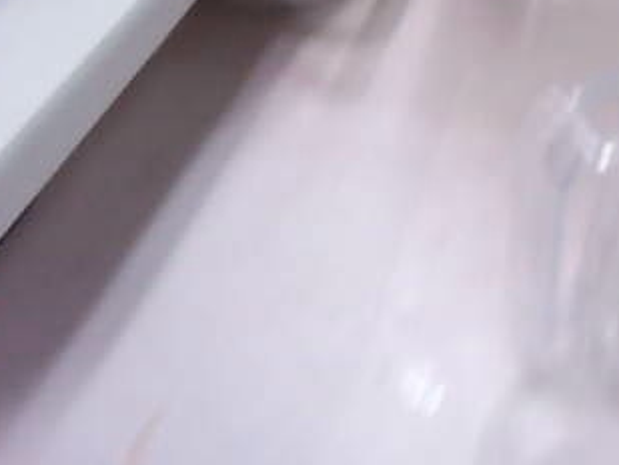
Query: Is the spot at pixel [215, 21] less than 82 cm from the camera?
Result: Yes.
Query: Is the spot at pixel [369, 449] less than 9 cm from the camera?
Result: No.
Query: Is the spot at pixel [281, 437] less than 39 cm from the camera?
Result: Yes.
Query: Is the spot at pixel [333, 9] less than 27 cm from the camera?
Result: No.
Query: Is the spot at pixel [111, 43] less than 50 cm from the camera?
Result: Yes.
